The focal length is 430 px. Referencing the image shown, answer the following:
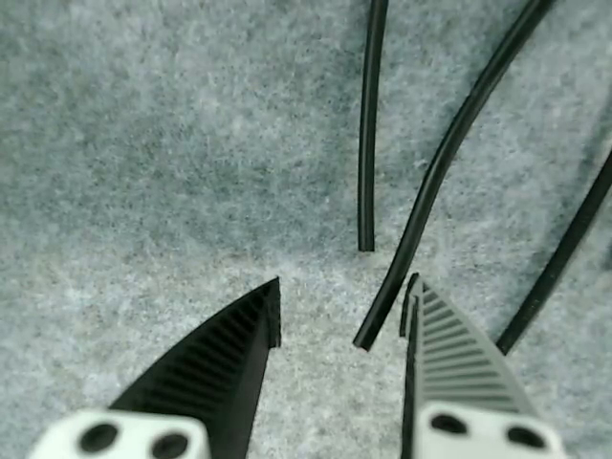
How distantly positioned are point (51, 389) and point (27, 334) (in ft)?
0.076

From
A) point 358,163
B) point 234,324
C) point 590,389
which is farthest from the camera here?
point 590,389

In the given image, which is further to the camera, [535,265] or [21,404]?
[21,404]

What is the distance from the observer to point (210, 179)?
12.9 cm

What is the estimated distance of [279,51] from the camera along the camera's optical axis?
118 millimetres

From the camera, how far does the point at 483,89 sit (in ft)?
0.385

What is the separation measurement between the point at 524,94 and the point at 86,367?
0.542 ft

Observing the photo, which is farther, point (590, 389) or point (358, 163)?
point (590, 389)

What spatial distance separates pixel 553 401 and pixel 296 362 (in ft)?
0.296

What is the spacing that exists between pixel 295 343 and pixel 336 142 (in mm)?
69

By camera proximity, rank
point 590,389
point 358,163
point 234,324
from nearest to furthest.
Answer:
point 234,324 < point 358,163 < point 590,389

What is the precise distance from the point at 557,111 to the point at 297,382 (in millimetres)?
117

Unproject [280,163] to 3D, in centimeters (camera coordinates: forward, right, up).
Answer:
(12.7, -0.7, 2.0)

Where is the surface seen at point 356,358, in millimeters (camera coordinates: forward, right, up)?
(147, 17, -44)

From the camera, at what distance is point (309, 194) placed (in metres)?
0.130

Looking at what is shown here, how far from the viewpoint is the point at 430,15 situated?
114 mm

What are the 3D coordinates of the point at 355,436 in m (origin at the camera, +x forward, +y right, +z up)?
(0.158, 0.018, -0.076)

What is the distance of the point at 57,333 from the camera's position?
5.86 inches

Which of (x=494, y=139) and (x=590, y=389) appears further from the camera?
(x=590, y=389)

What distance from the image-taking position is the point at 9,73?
0.401 feet

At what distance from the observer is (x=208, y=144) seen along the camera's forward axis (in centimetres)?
12.6

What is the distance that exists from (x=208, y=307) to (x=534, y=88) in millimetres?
117

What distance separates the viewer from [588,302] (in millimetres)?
138
